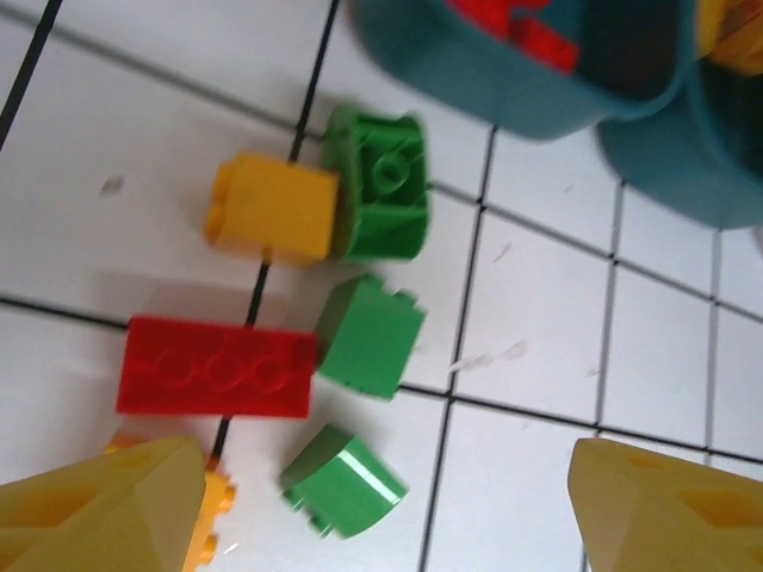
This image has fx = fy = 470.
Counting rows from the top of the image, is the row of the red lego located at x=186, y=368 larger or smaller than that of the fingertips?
smaller

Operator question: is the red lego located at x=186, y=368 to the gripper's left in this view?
yes

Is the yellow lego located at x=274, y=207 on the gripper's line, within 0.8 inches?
no

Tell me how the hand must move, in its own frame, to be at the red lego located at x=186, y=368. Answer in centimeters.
left 6.7 centimeters, down 2.3 centimeters, forward 6.1 centimeters

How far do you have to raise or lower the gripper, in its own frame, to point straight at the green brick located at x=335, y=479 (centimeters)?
down 6.8 centimeters

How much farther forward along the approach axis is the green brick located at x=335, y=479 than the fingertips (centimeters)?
5.5 centimeters

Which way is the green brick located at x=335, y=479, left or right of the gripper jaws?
left

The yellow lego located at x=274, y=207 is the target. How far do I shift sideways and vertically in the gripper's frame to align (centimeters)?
left 3.9 centimeters, up 2.3 centimeters

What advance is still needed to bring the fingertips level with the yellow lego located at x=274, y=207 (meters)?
0.095 meters

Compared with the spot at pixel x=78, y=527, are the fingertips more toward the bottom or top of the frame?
top

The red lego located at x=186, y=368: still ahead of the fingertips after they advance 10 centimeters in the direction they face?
no

